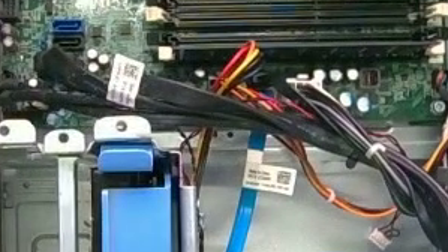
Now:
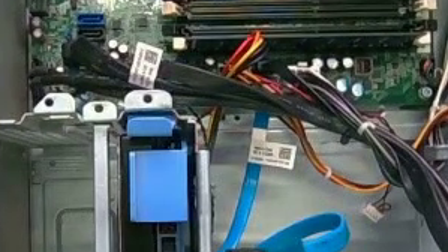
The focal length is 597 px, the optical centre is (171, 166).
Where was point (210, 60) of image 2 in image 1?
[200, 72]
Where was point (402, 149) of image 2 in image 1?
[416, 175]
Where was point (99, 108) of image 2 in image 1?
[64, 138]
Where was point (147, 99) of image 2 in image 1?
[121, 127]
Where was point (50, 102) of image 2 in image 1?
[5, 131]
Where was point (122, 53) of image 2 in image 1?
[102, 64]
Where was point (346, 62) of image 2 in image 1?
[351, 74]
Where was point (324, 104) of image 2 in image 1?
[327, 123]
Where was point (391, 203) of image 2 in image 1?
[400, 228]
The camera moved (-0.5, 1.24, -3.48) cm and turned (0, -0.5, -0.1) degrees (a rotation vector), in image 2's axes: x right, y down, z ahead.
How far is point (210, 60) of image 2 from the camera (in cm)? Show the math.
Match in image 1: (200, 72)
Lens distortion: small
Corrected for the turn = (200, 72) rotated by (0, 0.5, 0.1) degrees = (205, 72)
Shift in y = 72 - 60 = 12 px
Pixels from centre = 72 - 166 = -94 px
Depth = (focal length * move down - pixels from centre * move ahead) / shift = (597 * 1.24 - (-94) * (-3.48)) / 12 = (740.28 - 327.12) / 12 = 413.16 / 12 = 34.4 cm
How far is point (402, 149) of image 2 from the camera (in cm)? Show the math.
Match in image 1: (416, 175)
Lens distortion: small
Corrected for the turn = (416, 175) rotated by (0, 0.5, 0.1) degrees = (422, 175)
Shift in y = 175 - 149 = 26 px
Pixels from centre = 175 - 166 = 9 px
Depth = (focal length * move down - pixels from centre * move ahead) / shift = (597 * 1.24 - 9 * (-3.48)) / 26 = (740.28 - (-31.32)) / 26 = 771.6 / 26 = 29.7 cm
